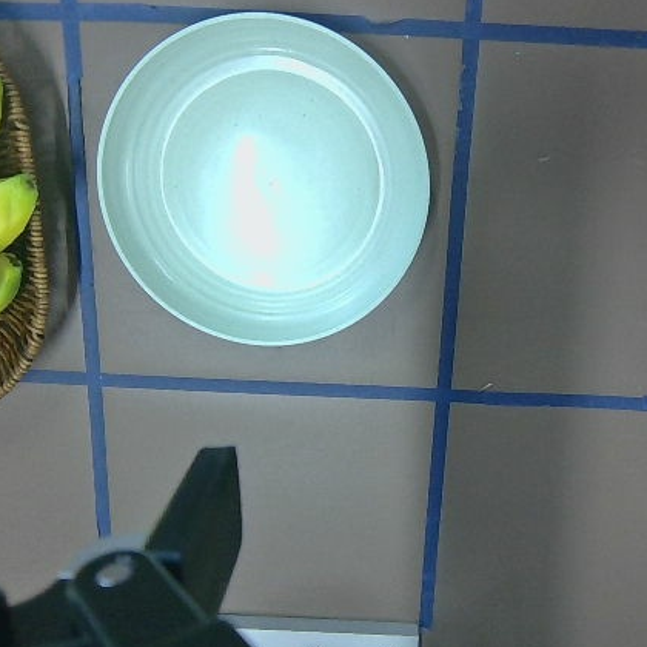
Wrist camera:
Question: Any idea how wide the plate is? Roughly is fine.
Answer: That'd be about 8in.

